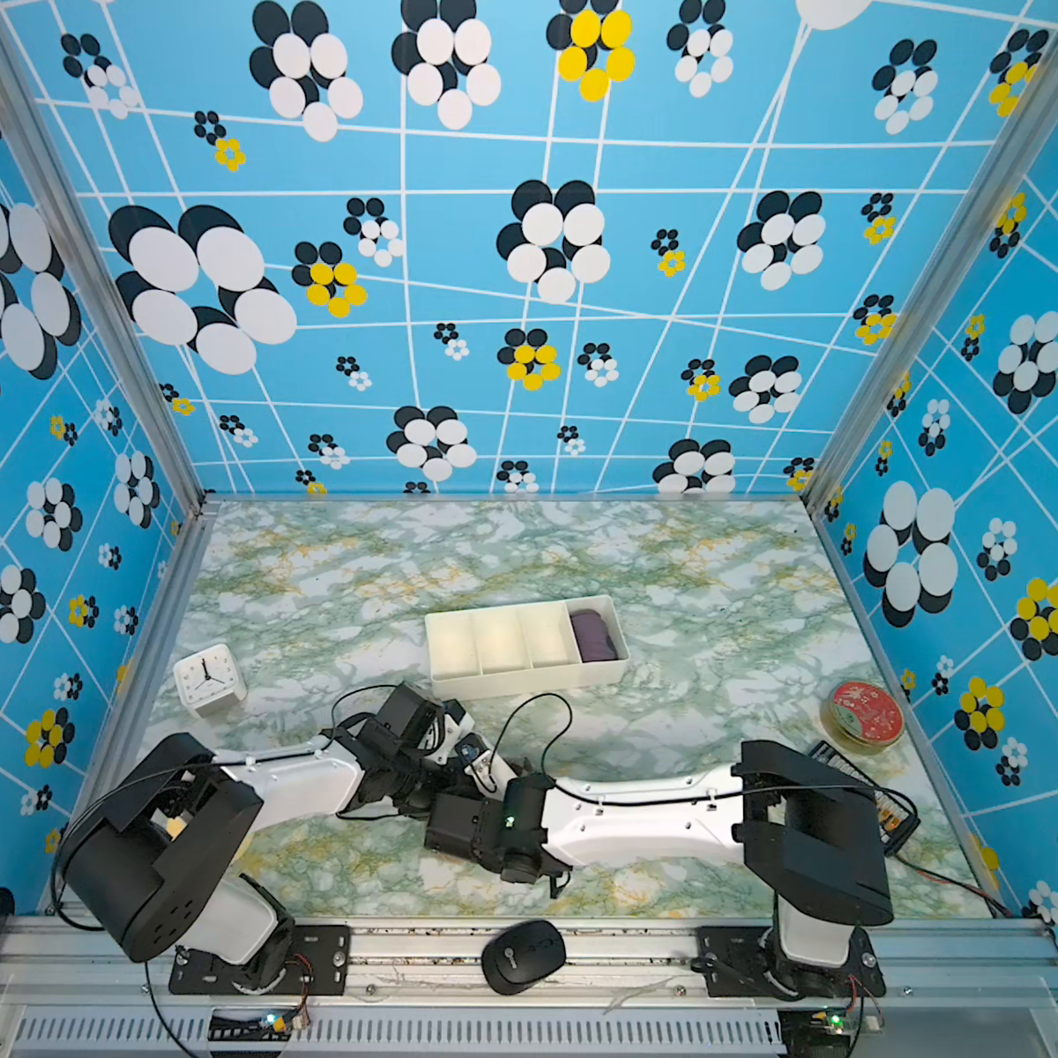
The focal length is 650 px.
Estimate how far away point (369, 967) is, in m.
0.760
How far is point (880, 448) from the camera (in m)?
1.081
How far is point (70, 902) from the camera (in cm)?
81.6
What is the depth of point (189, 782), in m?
0.502
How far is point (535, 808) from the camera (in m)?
0.585
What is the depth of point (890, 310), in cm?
96.9
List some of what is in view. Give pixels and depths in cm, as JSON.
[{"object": "purple rolled sock", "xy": [592, 636], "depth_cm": 97.0}, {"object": "black computer mouse", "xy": [515, 957], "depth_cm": 73.2}, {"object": "aluminium front rail frame", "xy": [41, 987], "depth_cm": 73.8}, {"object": "round red lid tin", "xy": [859, 717], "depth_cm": 90.3}]
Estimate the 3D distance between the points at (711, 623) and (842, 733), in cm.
23.7
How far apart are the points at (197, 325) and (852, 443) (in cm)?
110.8
